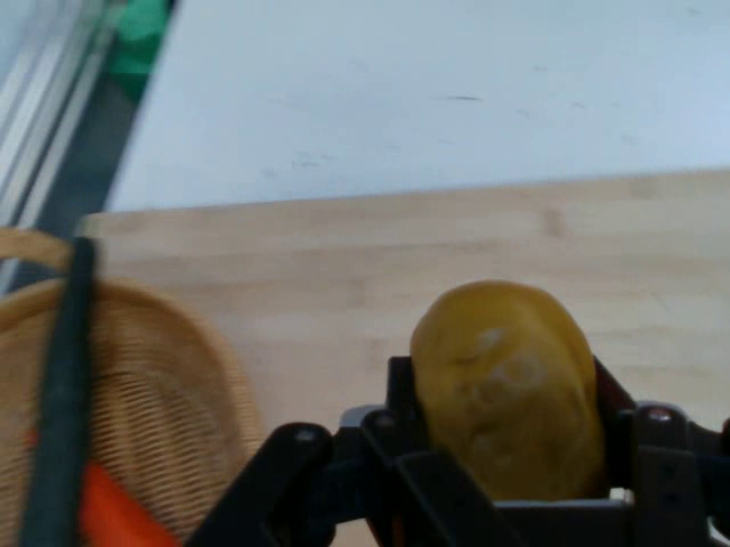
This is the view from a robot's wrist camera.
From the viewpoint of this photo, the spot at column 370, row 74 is 607mm away.
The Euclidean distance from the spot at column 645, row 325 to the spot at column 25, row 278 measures 473mm.
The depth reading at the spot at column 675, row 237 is 479mm.
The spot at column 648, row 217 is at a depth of 489mm.
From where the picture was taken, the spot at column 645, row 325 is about 458mm away.
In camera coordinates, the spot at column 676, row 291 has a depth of 463mm.
